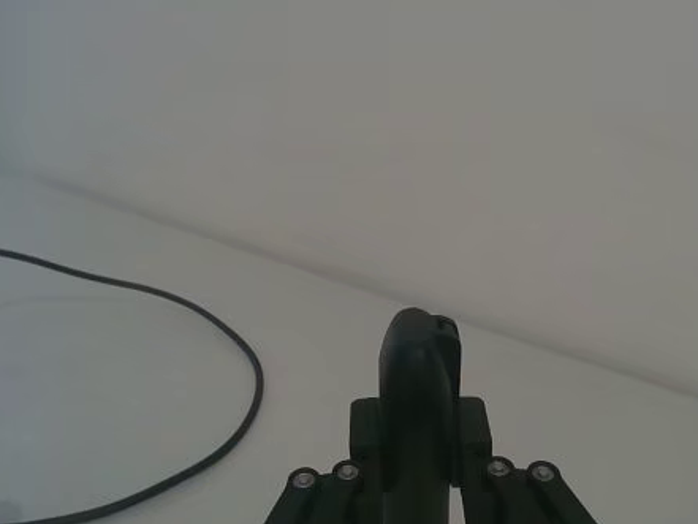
- I'd like to know the distance between the surface at (73, 76) and the surface at (214, 34).
1: 10.7 centimetres 2: 15.8 centimetres
- 2
- Which is further off, the surface at (662, 257) or the surface at (212, 48)?
1: the surface at (212, 48) 2: the surface at (662, 257)
- 1
- I'm wondering how far the surface at (662, 257) is from the surface at (303, 336).
1: 21.0 centimetres 2: 42.6 centimetres
- 1
- Which is nearer in depth, the surface at (608, 141) or the surface at (233, 205)?
1: the surface at (233, 205) 2: the surface at (608, 141)
- 2
- From this vantage point, how far off is the surface at (303, 336)?
1: 35.8 centimetres 2: 17.7 centimetres
- 1
- How far away from the viewer does the surface at (73, 76) sit?
1: 14.3 centimetres 2: 27.3 centimetres 3: 52.2 centimetres
- 3
- Now find how far the surface at (212, 48) is from the surface at (233, 205).
1: 11.7 centimetres 2: 2.4 centimetres 3: 6.9 centimetres 4: 4.1 centimetres
- 1
